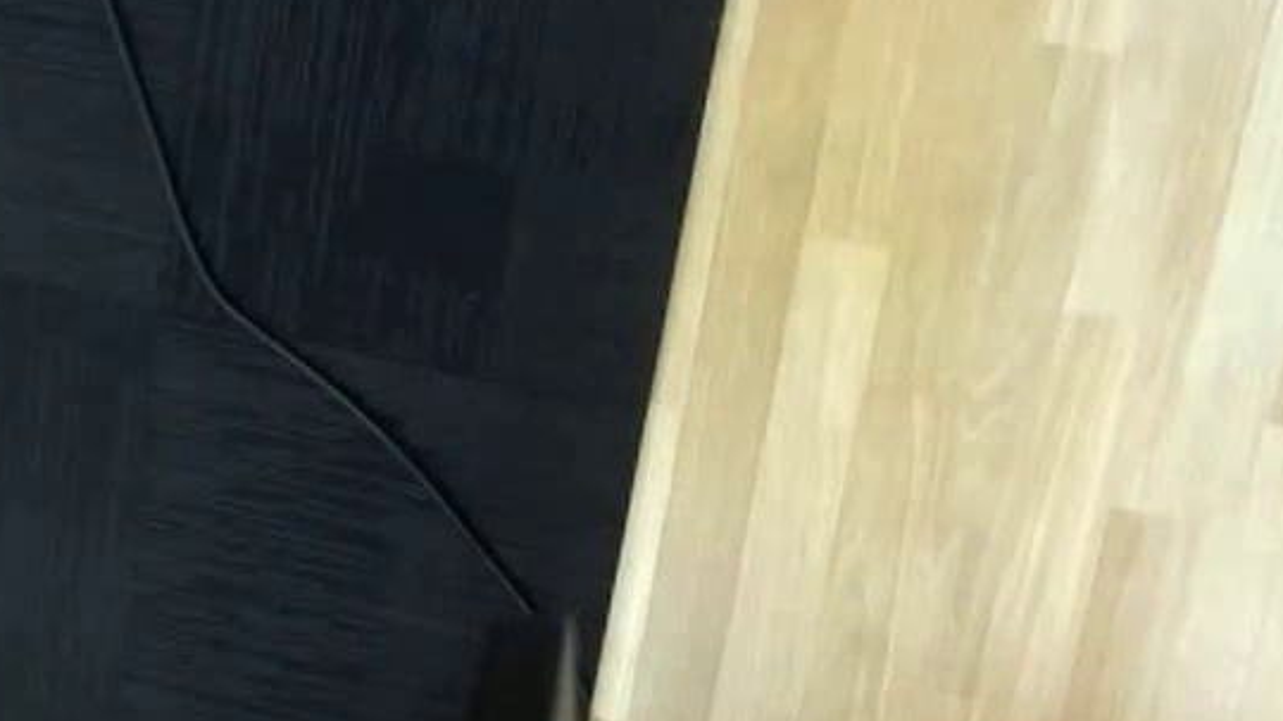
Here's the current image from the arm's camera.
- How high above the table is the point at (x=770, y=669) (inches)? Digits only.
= 0.0
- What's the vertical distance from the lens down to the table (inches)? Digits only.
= 21.1
